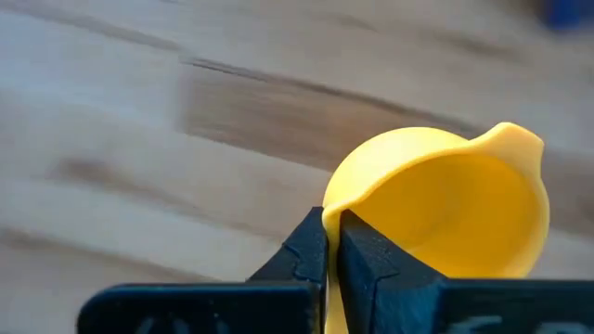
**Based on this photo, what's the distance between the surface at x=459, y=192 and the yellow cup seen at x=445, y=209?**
0.4 inches.

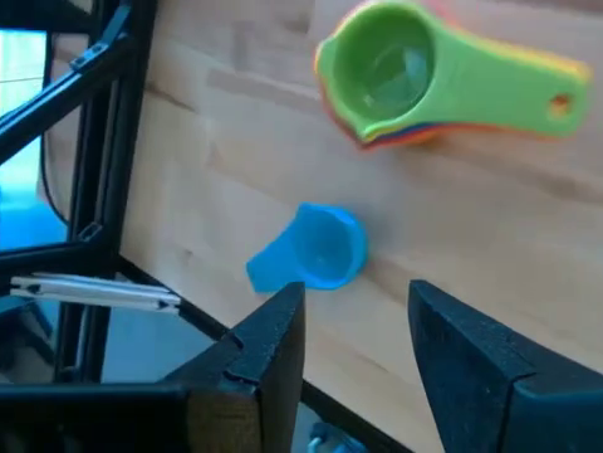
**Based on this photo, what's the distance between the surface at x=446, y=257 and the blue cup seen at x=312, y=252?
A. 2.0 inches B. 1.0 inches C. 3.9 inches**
C

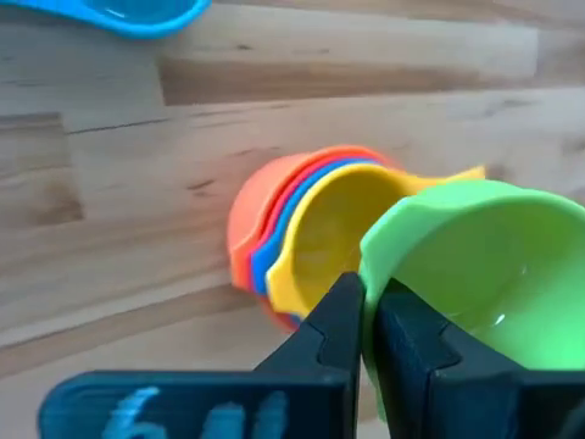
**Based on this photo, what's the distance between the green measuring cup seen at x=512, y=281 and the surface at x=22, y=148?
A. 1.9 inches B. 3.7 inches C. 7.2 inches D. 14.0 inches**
C

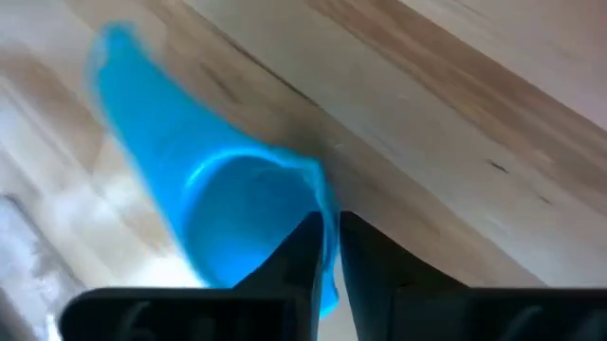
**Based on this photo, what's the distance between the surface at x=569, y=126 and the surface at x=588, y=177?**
0.6 inches.

